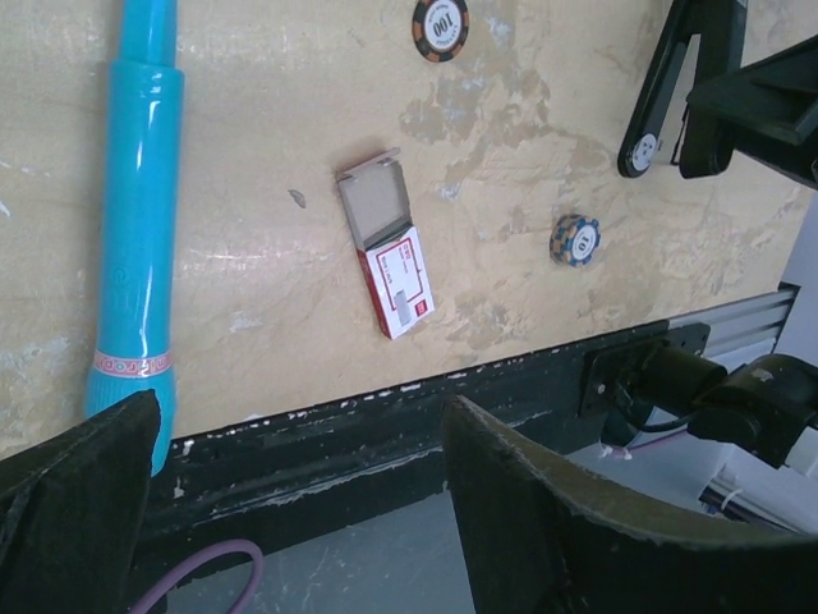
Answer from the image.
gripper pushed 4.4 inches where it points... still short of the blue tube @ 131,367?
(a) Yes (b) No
b
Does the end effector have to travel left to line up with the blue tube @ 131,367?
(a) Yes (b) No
a
